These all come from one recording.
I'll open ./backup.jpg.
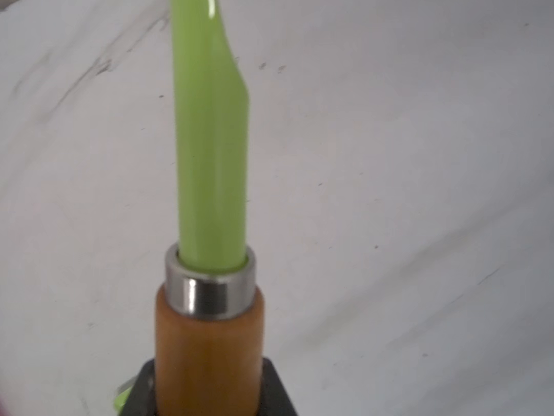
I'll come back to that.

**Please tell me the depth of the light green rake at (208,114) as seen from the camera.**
0.055 m.

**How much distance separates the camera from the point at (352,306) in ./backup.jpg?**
0.225 m.

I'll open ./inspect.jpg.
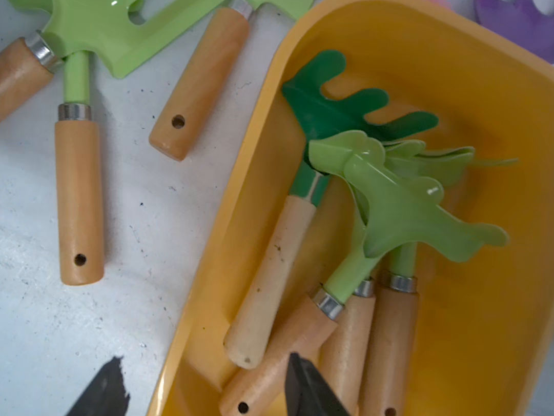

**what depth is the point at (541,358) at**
0.189 m.

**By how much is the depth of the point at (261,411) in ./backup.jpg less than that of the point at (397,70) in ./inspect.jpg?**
0.122 m.

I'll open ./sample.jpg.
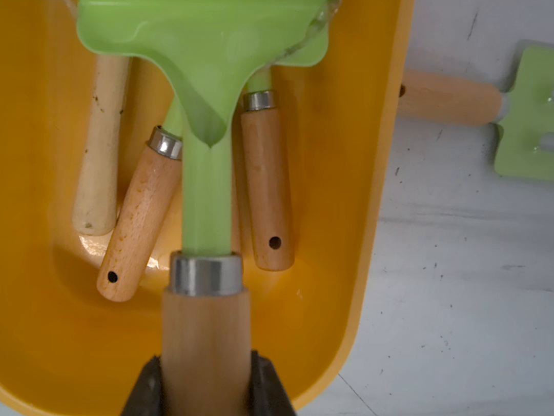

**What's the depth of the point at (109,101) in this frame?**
0.152 m.

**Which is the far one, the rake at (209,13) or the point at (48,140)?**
The point at (48,140).

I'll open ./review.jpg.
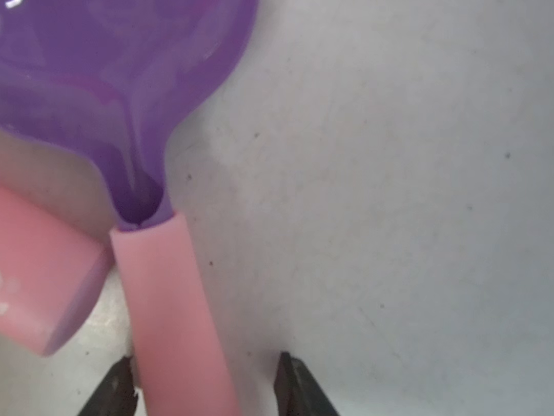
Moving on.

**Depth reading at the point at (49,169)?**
0.074 m.

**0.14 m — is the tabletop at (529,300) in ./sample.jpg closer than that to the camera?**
No.

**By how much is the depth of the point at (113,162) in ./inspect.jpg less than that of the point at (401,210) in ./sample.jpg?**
0.049 m.

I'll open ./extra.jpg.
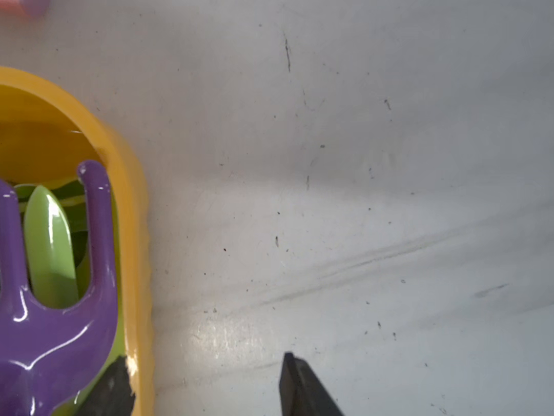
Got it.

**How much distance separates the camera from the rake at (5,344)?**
0.098 m.

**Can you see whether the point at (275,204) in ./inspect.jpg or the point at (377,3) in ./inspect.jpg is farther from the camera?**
The point at (275,204) in ./inspect.jpg.

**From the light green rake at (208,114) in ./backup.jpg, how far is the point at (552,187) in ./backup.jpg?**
0.217 m.

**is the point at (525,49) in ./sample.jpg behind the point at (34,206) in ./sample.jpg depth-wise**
Yes.

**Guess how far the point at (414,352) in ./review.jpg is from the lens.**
0.105 m.

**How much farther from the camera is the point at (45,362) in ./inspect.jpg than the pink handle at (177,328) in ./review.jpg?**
0.108 m.

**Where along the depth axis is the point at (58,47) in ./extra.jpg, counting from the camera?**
0.150 m.

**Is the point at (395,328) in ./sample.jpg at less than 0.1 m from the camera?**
No.

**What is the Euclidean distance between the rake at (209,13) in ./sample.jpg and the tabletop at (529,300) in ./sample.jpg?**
0.283 m.

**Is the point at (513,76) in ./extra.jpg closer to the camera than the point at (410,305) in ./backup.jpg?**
Yes.

